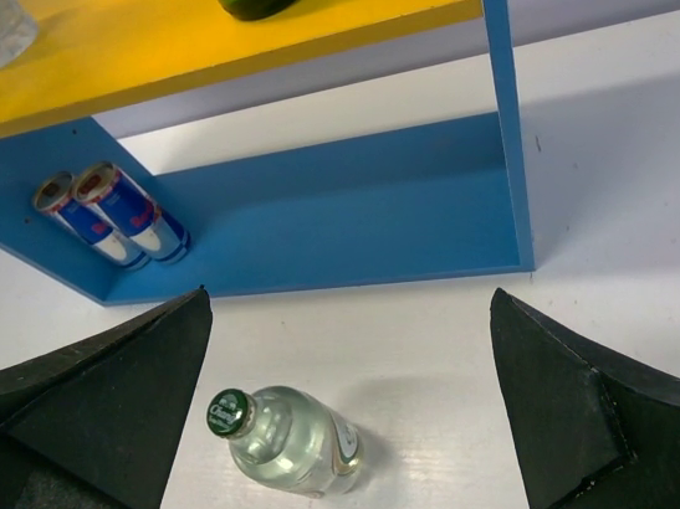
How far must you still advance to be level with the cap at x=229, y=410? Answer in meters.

0.024 m forward.

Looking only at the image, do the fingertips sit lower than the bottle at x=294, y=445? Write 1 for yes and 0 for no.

0.

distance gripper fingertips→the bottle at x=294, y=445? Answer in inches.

I estimate 7.6 in.

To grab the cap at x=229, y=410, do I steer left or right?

Looks like left.

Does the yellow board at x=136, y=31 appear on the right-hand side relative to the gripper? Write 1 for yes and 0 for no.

0

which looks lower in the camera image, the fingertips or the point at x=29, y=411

The point at x=29, y=411 is lower in the camera image.

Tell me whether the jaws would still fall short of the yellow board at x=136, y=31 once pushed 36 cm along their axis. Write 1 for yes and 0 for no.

0

